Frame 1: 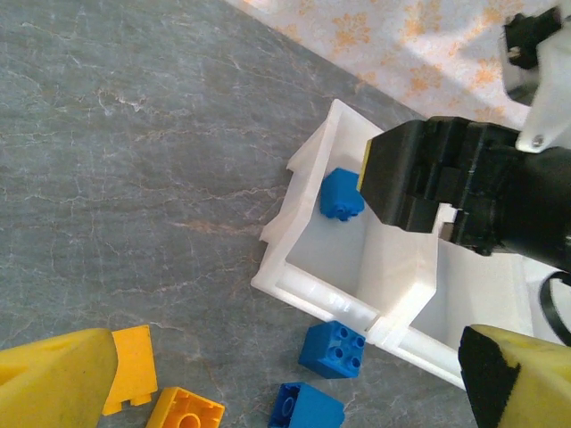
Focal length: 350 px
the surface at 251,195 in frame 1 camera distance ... 33.1 cm
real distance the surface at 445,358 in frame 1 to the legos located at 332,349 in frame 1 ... 12.1 cm
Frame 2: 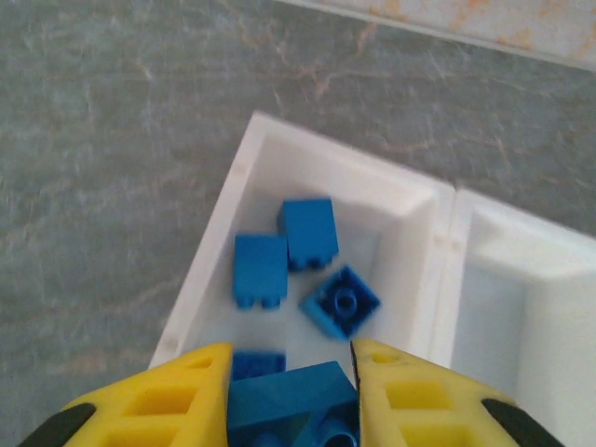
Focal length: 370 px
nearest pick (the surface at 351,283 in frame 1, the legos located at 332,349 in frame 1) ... the legos located at 332,349 in frame 1
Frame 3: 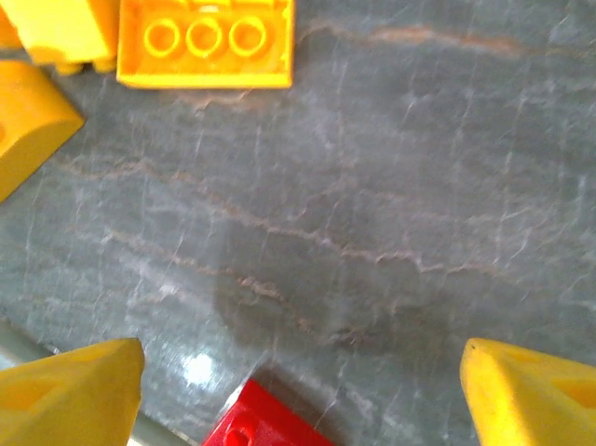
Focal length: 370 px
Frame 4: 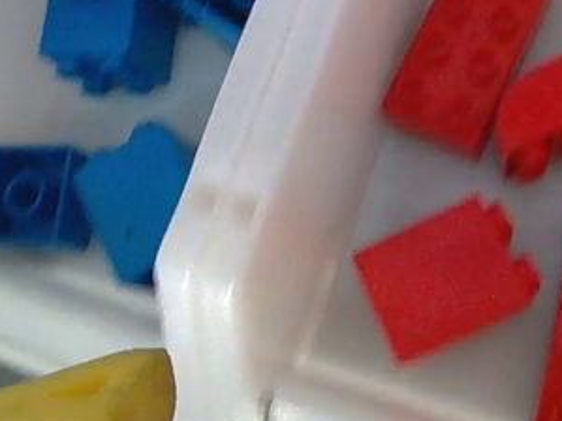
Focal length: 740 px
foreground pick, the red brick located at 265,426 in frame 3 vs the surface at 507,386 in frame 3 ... the surface at 507,386 in frame 3
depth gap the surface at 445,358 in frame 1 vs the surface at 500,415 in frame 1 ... 23.0 cm
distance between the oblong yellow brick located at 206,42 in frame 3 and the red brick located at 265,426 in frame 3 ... 13.7 cm
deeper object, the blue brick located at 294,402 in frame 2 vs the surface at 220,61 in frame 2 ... the surface at 220,61 in frame 2
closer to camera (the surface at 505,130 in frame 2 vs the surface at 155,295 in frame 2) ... the surface at 155,295 in frame 2
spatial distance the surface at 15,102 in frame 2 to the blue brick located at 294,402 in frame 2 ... 29.0 cm
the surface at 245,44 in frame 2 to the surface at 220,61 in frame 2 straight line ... 2.8 cm
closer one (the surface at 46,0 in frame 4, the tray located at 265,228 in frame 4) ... the tray located at 265,228 in frame 4
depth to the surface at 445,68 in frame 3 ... 13.5 cm
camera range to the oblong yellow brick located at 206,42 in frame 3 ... 13.3 cm
